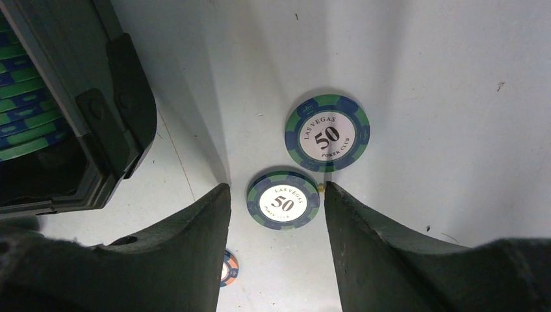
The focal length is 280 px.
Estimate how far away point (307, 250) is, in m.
0.176
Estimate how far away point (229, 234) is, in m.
0.169
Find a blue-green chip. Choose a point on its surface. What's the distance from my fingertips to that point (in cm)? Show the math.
Where the fingertips would meet: pixel (276, 189), depth ≈ 14.9 cm
Blue-green chip: pixel (282, 193), depth ≈ 15.2 cm
Forward = object depth − fingertip depth = 15.2 − 14.9 = 0.3 cm
Right of the fingertips ≈ 0.3 cm
Down from the fingertips ≈ 0.2 cm
Distance = √(forward² + right² + down²) = √(0.3² + 0.3² + 0.2²) = 0.5 cm
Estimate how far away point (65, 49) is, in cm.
7.4
